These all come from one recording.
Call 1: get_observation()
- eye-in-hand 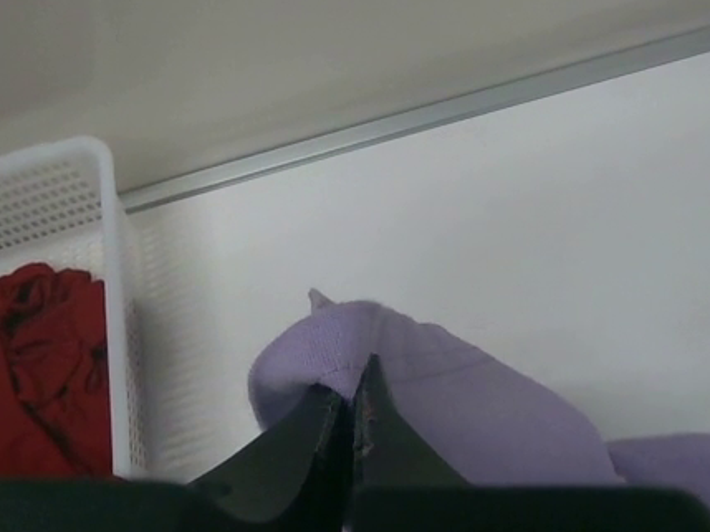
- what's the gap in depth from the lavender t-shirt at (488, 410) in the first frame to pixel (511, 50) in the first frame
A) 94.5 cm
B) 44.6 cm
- B) 44.6 cm
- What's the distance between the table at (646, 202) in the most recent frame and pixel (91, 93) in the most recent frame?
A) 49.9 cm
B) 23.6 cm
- A) 49.9 cm
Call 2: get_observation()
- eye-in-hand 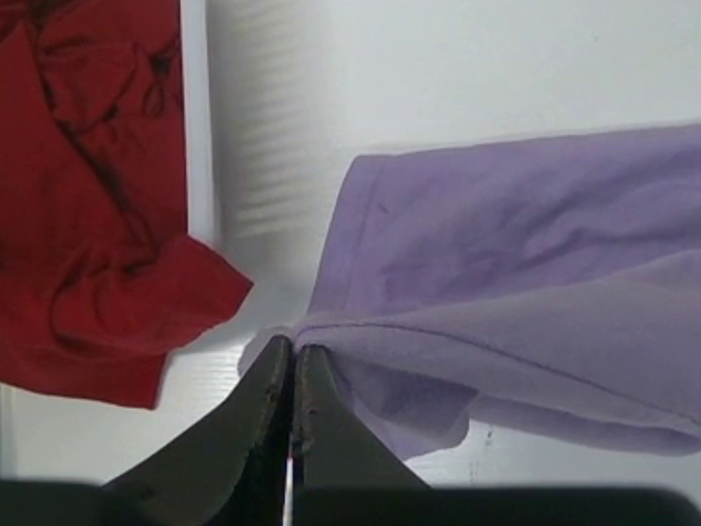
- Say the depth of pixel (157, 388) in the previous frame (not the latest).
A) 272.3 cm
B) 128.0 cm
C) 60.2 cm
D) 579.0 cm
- C) 60.2 cm
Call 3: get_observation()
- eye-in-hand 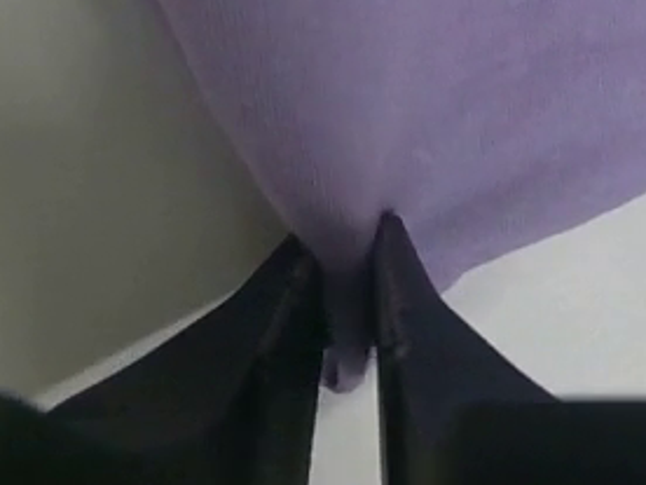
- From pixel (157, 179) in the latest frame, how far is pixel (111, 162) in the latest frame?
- 0.8 cm.
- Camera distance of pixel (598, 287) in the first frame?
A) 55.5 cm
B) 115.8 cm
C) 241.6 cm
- A) 55.5 cm
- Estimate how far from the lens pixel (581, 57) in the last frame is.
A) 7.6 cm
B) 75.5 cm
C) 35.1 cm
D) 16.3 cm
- D) 16.3 cm
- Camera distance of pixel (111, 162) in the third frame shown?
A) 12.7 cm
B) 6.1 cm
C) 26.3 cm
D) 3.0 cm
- A) 12.7 cm
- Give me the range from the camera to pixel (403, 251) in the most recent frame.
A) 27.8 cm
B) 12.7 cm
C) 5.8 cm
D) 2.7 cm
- B) 12.7 cm
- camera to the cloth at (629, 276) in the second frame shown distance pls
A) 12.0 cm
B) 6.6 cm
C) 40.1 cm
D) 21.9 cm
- C) 40.1 cm
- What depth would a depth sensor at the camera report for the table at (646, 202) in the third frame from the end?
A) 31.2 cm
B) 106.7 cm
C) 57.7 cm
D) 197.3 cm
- C) 57.7 cm
